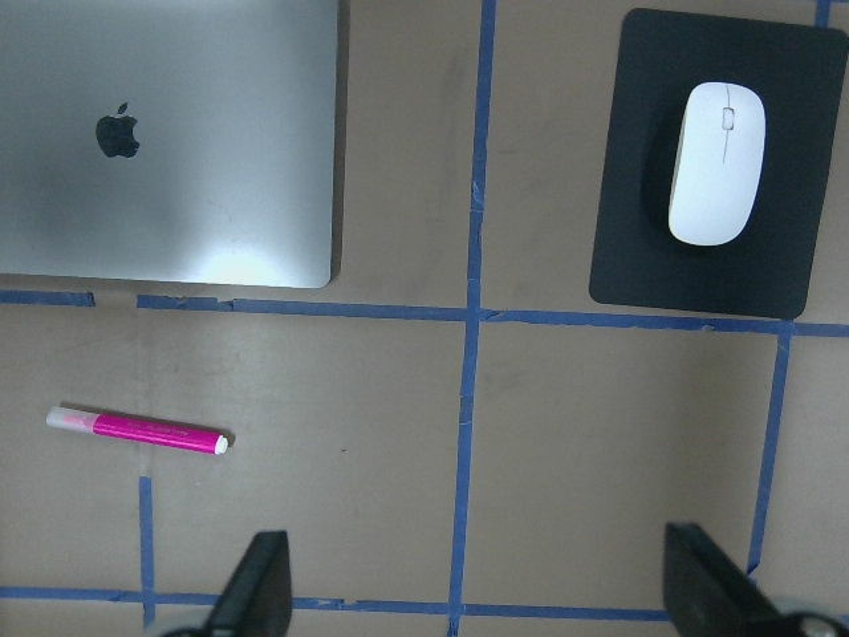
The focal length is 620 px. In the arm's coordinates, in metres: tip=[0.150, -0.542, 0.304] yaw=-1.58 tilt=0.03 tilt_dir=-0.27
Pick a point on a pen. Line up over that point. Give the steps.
Pen: at (137, 429)
Where the gripper would land: (441, 362)
Offset right in the picture ≈ -0.232 m
Offset up in the picture ≈ -0.045 m
Picture right, in the arm's axes = (cos(yaw), sin(yaw)) = (cos(-1.58), sin(-1.58)) = (-0.009, -1.000)
Picture up, in the arm's axes = (-sin(yaw), cos(yaw)) = (1.000, -0.009)
Move = offset right × picture right + offset up × picture up = -0.232 × (-0.009, -1.000) + (-0.045) × (1.000, -0.009) = (-0.043, 0.232) m
Target = tip + move = (0.150, -0.542) + (-0.043, 0.232) = (0.107, -0.310) m
Length of the move = √((-0.043)² + 0.232²) = 0.236 m
Lined up before moving (within 0.02 m)? 0.236 ≥ 0.02, so no
